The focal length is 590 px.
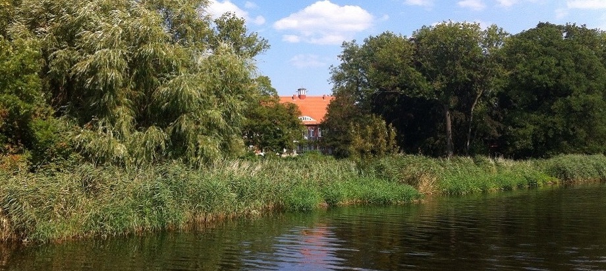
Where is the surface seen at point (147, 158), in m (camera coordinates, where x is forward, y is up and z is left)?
(20.06, -0.79, 5.29)

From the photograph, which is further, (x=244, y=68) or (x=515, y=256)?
(x=244, y=68)

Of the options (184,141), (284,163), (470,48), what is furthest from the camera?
(470,48)

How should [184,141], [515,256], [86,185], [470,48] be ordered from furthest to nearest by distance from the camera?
[470,48], [184,141], [86,185], [515,256]

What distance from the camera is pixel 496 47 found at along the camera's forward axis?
48312 mm

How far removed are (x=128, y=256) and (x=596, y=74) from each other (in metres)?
47.6

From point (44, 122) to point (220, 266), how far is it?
8522mm

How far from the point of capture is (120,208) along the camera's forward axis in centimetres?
1600

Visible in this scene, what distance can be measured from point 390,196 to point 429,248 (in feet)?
35.9

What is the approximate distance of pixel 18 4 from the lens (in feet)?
68.7

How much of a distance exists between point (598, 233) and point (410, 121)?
36.0 m

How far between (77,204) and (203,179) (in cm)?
426

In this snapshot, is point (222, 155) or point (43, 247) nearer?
point (43, 247)

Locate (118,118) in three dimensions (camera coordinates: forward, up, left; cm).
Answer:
(1938, 56, 606)

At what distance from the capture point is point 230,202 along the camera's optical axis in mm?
19266

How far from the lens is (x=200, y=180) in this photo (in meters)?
18.4

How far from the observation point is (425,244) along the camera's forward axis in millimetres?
15281

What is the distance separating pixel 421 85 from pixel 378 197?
2431 centimetres

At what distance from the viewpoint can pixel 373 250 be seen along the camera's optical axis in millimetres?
14398

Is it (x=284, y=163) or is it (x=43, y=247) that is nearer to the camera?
(x=43, y=247)

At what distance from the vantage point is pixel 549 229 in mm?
18047

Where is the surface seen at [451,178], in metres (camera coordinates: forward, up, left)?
(32.03, -2.33, -8.08)

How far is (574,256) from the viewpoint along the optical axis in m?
13.7
